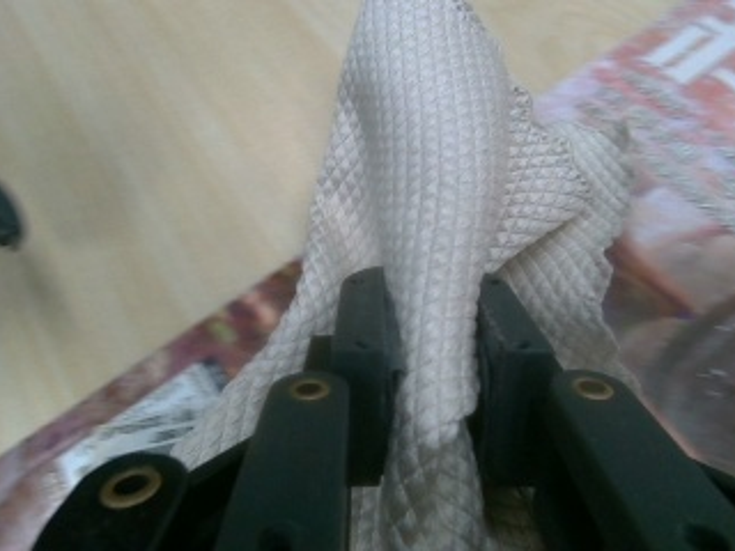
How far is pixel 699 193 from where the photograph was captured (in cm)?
11.9

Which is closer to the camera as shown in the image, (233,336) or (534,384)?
(534,384)

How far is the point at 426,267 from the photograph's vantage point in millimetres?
82

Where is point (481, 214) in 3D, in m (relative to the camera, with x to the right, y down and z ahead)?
(0.019, -0.010, 0.085)

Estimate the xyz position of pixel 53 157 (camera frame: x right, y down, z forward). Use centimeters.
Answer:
(-9.7, -3.7, 15.5)

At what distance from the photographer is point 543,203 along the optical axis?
0.095 metres

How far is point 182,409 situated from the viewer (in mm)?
111

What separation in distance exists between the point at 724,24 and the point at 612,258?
0.300 ft

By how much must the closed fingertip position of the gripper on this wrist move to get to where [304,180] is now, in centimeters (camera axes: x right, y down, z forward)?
(-2.8, -3.4, 3.0)

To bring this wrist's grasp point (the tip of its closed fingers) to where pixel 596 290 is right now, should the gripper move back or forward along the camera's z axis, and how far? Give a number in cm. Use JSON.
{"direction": "back", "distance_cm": 1.9}

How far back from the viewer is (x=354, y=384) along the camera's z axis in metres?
0.069

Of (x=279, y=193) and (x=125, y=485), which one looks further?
(x=279, y=193)

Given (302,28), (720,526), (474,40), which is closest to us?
(720,526)

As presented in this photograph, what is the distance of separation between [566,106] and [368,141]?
6.8cm

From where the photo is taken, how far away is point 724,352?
0.103 m

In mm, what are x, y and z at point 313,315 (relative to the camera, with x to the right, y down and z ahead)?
(-10, 8, 95)

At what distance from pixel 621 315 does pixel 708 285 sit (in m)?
0.022

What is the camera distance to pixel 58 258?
0.139 meters

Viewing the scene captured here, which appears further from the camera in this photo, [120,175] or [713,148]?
[120,175]

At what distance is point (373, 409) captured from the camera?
0.069m

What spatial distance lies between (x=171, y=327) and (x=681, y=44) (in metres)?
0.161

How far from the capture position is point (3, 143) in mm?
159

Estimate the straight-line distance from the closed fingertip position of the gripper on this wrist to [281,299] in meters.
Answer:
0.031

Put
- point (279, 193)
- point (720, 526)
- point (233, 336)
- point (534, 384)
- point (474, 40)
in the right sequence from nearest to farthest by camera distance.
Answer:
point (720, 526) → point (534, 384) → point (474, 40) → point (233, 336) → point (279, 193)

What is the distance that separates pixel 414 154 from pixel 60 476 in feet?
0.328

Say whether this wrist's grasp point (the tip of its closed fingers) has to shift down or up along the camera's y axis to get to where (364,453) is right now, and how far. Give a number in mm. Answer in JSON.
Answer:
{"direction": "down", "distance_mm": 19}

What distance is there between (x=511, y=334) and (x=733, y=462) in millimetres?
62
